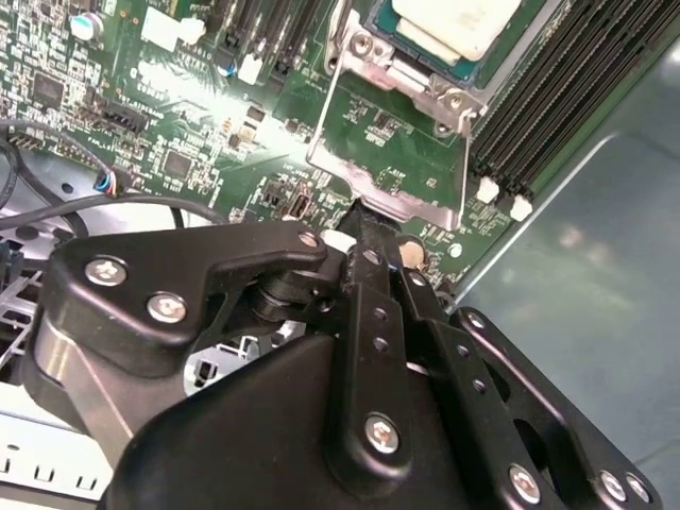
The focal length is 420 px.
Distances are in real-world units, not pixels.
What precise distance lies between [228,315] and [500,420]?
0.202 feet

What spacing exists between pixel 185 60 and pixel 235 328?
0.126m

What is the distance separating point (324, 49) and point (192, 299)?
0.134m

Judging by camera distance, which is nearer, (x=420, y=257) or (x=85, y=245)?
(x=85, y=245)

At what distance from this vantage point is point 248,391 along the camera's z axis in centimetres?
6.6

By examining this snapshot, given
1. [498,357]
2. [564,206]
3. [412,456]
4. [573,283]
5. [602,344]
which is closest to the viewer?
[412,456]

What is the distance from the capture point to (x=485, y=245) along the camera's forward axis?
22.8 cm

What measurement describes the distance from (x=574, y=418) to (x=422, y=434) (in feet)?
0.140

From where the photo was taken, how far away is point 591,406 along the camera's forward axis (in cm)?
14.7

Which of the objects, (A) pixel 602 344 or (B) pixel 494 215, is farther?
(B) pixel 494 215

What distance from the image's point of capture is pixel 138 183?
0.201 meters

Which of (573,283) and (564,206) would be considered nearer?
(573,283)

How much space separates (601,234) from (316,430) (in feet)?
0.517

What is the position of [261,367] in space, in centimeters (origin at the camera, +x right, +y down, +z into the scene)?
(-1.3, 2.0, 7.3)

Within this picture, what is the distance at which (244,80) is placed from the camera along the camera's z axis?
0.521 feet

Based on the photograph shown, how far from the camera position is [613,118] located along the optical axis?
186mm

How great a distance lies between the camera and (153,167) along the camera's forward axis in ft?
0.648

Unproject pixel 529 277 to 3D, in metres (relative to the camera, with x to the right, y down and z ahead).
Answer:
(0.091, 0.012, 0.199)

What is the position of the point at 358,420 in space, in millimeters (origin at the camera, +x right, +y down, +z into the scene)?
(3, 25, 62)

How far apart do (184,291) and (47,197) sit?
165 millimetres

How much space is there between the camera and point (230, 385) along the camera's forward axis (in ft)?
0.218

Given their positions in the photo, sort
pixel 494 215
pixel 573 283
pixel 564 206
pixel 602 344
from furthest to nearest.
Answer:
pixel 494 215 > pixel 564 206 > pixel 573 283 > pixel 602 344

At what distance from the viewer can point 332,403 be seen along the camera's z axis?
69 millimetres
